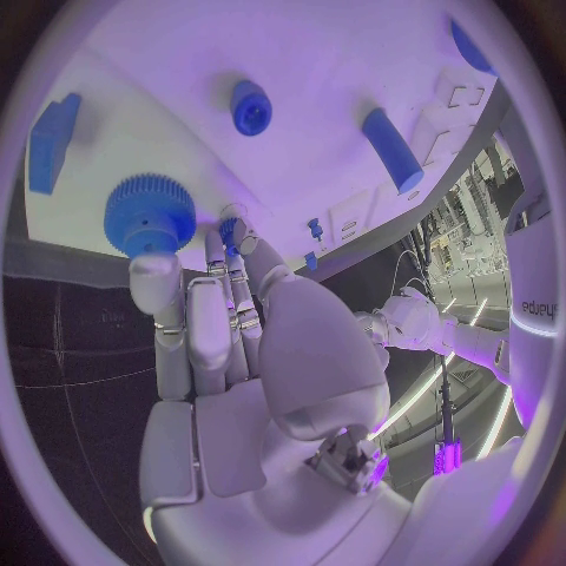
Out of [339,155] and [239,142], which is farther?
[339,155]

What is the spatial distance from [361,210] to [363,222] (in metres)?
0.043

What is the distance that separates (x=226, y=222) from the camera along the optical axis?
122mm

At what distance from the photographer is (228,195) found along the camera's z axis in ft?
0.334

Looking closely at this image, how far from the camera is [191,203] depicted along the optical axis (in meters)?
0.087

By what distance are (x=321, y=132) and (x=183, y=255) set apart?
0.480 feet

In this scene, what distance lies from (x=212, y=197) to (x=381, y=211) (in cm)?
24.6

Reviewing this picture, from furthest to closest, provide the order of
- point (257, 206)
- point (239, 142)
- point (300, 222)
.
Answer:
1. point (300, 222)
2. point (257, 206)
3. point (239, 142)

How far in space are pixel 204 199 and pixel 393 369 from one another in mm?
1566

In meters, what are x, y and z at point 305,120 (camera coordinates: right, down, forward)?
(0.014, -0.062, 0.060)

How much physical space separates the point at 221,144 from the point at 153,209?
4.6 centimetres

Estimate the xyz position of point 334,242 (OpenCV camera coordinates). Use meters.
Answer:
(0.102, -0.058, 0.271)

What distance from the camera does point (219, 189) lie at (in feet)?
0.309

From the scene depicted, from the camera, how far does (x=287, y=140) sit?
0.068m

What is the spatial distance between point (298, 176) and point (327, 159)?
0.021 metres

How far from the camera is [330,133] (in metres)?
0.070

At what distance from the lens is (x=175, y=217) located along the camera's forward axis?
8.1 centimetres

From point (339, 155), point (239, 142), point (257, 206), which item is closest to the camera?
point (239, 142)

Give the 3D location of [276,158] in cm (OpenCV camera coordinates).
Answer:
(0.0, -5.4, 7.7)

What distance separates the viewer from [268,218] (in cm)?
14.6

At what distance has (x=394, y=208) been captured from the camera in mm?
215

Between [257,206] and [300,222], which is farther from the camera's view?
[300,222]

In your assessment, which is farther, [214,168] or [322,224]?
[322,224]
